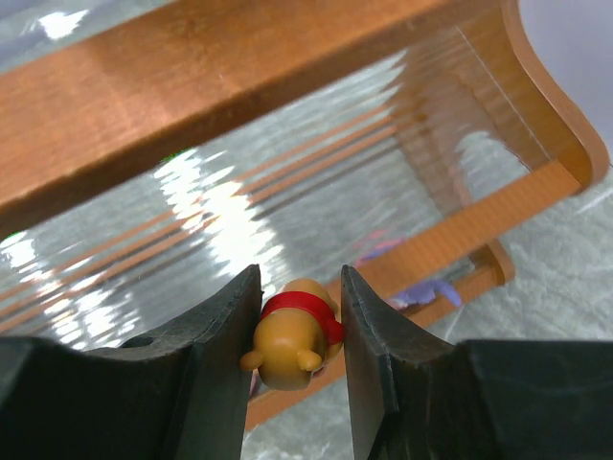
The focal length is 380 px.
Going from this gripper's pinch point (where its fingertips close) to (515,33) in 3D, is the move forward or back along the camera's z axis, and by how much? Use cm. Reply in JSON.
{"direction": "forward", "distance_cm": 4.6}

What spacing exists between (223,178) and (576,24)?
334mm

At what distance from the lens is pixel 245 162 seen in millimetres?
366

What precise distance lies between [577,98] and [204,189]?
36.4 cm

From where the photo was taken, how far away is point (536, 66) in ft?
0.640

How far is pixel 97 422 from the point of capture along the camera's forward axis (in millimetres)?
44

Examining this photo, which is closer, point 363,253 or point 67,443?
point 67,443

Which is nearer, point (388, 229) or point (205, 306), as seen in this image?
point (205, 306)

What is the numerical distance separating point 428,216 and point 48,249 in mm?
354

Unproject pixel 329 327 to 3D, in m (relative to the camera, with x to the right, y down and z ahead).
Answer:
(0.005, 0.033, 0.125)

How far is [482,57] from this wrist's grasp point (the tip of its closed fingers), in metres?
0.171

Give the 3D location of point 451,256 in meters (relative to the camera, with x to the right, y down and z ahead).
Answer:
(0.069, 0.014, 0.186)

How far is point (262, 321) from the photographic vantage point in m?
0.118

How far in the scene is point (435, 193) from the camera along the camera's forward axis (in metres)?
0.348

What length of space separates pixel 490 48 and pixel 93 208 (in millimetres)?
351

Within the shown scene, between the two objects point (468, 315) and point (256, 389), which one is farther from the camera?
point (468, 315)

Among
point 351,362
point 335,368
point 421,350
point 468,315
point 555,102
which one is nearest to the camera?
point 421,350

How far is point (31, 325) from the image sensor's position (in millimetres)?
327

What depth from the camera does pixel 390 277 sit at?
0.183 metres

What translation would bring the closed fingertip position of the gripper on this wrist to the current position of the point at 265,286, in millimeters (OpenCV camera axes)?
(-37, 33, 187)

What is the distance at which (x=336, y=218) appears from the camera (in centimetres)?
35.2

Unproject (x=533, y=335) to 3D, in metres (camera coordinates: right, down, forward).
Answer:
(0.194, 0.095, 0.329)

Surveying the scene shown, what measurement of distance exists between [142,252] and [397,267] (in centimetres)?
25.4

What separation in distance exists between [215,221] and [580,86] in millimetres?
359

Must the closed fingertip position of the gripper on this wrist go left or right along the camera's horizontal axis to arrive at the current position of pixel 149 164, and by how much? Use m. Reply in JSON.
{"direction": "left", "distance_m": 0.019}

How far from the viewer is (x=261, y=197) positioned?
1.165 feet

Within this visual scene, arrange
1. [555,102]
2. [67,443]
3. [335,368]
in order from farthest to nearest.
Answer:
1. [335,368]
2. [555,102]
3. [67,443]
